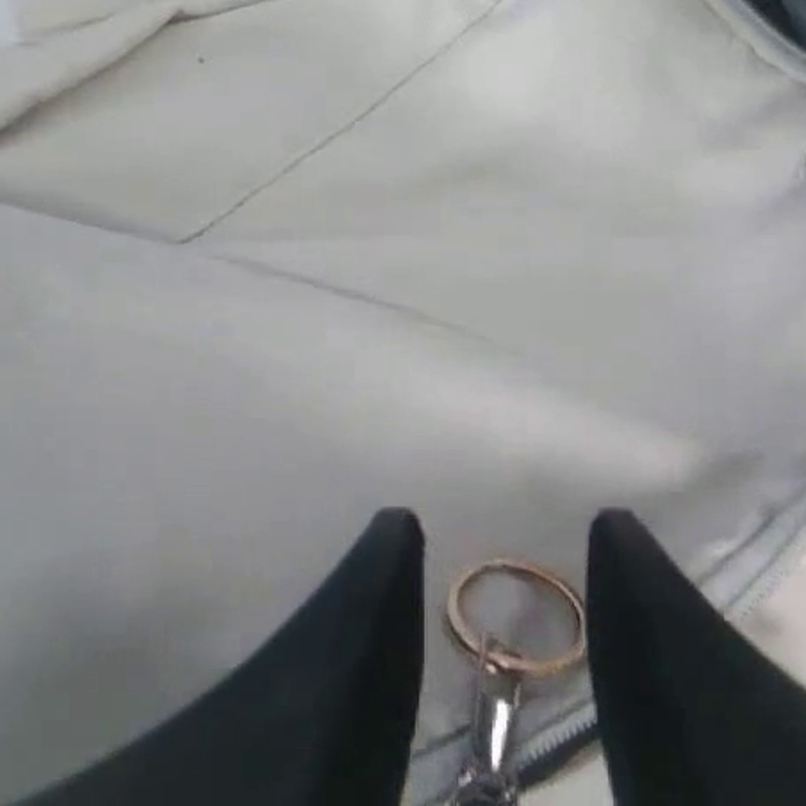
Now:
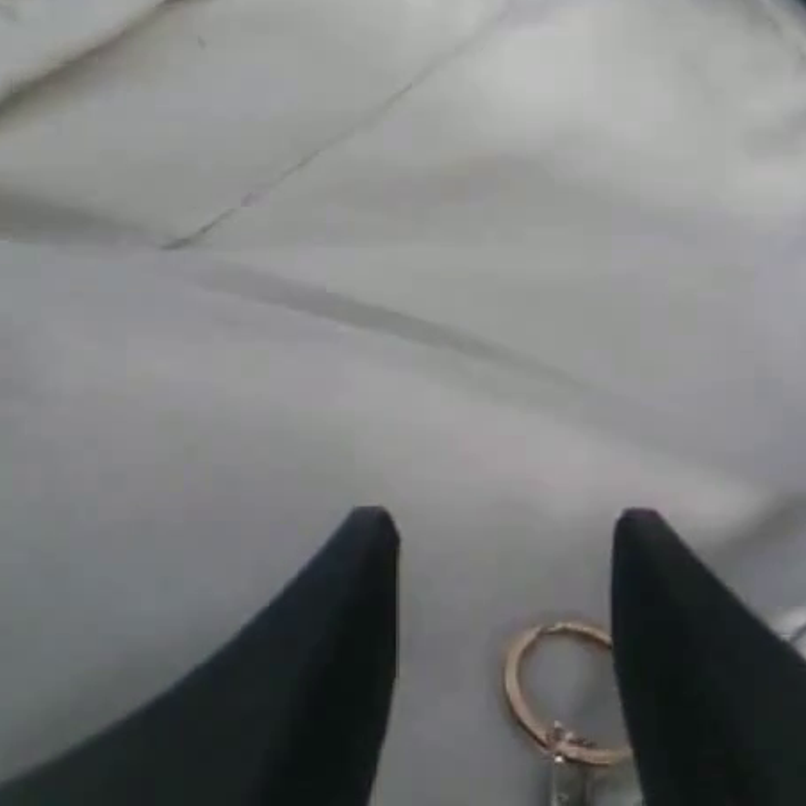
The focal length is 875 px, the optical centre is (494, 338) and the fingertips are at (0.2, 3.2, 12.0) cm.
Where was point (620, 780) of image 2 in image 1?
[550, 693]
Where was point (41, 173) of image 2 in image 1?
[59, 174]
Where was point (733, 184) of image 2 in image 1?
[690, 175]
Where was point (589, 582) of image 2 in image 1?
[541, 533]
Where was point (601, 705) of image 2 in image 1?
[537, 627]
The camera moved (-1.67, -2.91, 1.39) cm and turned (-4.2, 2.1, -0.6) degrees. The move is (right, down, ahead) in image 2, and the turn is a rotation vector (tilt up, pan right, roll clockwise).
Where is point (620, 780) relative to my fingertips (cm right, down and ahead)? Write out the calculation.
Same point in image 1: (550, 693)
Lens distortion: small
With the camera's turn undone = (550, 693) rotated by (4.2, -2.1, 0.6) degrees = (514, 620)
Disparity in y = 620 − 780 = -160 px
Pixels from centre = 620 − 338 = 282 px
Depth = (focal length × move down − pixels from centre × move ahead) / disparity = (875 × (-2.91) − 282 × 1.39) / (-160) = (-2546.25 − 391.98) / (-160) = -2938.23 / (-160) = 18.4 cm
Right of the camera = (x − centre x) × depth / focal length = (620 − 494) × 18.4 / 875 = 2.6 cm
Down from the camera = (y − centre y) × depth / focal length = (780 − 338) × 18.4 / 875 = 9.3 cm
Offset = (right, down, depth) − fingertips = (2.6, 9.3, 18.4) − (0.2, 3.2, 12.0) = (2.4, 6.1, 6.4) cm
Between the fingers? no
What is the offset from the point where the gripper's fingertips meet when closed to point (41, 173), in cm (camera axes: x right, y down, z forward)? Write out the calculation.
Same point in image 1: (59, 174)
Lens distortion: small
With the camera's turn undone = (59, 174) rotated by (4.2, -2.1, 0.6) degrees = (12, 98)
Disparity in y = 98 − 173 = -75 px
Pixels from centre = 98 − 338 = -240 px
Depth = (focal length × move down − pixels from centre × move ahead) / disparity = (875 × (-2.91) − (-240) × 1.39) / (-75) = (-2546.25 − (-333.6)) / (-75) = -2212.65 / (-75) = 29.5 cm
Right of the camera ≈ -15.0 cm
Down from the camera ≈ -5.5 cm
Offset = (right, down, depth) − fingertips = (-15.0, -5.5, 29.5) − (0.2, 3.2, 12.0) = (-15.2, -8.7, 17.5) cm
Between the fingers? no
